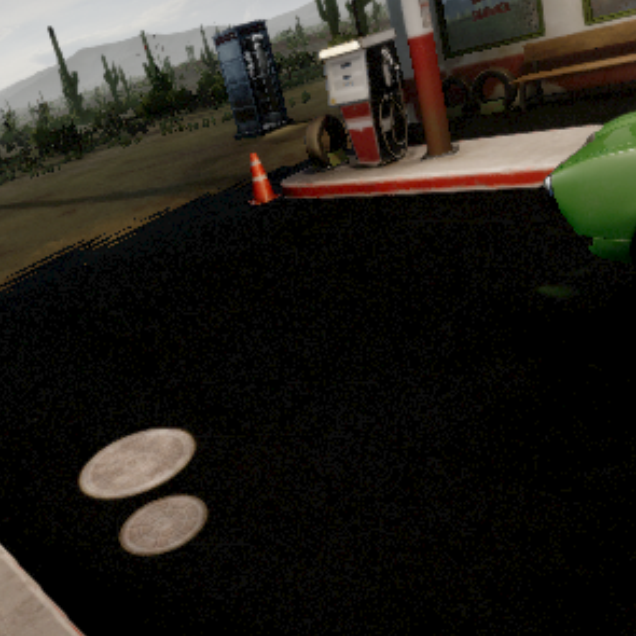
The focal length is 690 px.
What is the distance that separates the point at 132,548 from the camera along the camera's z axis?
9.89ft

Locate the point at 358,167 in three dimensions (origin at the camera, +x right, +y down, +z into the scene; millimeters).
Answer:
(427, -1919, 9061)

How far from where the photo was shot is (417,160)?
869 cm

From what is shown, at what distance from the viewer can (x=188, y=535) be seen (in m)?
3.03

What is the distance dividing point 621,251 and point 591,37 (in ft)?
25.4

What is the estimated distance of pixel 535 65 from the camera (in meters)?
11.2

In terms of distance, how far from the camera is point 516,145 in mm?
8060

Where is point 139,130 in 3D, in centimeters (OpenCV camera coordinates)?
(-859, -879, 3148)

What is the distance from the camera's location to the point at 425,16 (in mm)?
8021

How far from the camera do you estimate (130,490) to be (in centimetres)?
347

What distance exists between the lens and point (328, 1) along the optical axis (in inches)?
2389

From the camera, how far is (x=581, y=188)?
13.0 ft

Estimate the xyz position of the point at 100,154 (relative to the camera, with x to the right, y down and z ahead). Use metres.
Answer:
(-9.05, -6.69, 27.13)
